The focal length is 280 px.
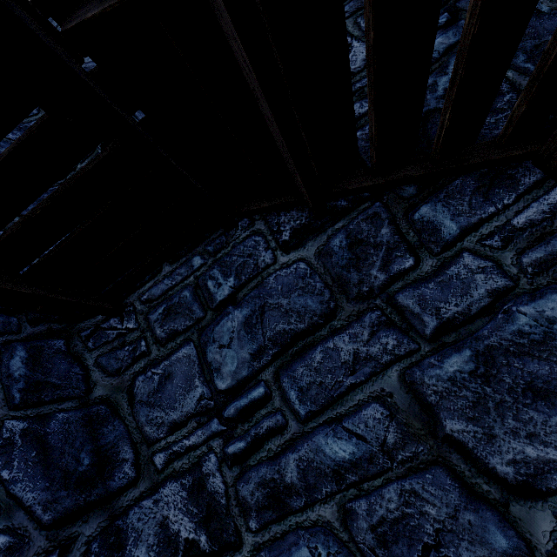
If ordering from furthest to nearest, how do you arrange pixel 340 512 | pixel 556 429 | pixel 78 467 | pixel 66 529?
pixel 78 467 > pixel 66 529 > pixel 340 512 > pixel 556 429

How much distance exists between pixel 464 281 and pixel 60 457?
120 inches

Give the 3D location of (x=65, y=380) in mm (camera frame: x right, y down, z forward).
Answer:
(-1792, 861, 2346)

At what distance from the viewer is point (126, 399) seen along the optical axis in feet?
7.72

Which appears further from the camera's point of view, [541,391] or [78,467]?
[78,467]

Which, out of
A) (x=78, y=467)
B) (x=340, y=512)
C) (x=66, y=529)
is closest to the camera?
(x=340, y=512)

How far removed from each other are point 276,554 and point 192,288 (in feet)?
6.27

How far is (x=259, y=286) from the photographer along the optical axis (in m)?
2.22

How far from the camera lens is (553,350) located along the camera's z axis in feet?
5.02

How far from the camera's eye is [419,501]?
1.55 m

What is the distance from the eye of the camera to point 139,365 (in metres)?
2.40

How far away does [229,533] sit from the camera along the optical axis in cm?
183

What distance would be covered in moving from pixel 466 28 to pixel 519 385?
175cm

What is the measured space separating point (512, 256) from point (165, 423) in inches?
106

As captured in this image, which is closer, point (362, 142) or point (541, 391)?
point (541, 391)

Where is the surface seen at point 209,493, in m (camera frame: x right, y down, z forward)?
(-0.48, 1.49, 1.93)

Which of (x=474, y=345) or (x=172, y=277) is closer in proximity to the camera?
(x=474, y=345)

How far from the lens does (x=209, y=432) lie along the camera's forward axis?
2.05 meters

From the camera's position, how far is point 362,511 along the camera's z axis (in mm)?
1623

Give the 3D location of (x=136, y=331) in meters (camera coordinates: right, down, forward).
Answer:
(-1.29, 0.48, 2.52)

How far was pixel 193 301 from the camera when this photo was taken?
2395mm

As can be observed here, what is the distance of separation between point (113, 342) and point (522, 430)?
9.95 ft

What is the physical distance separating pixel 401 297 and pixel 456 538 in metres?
1.30
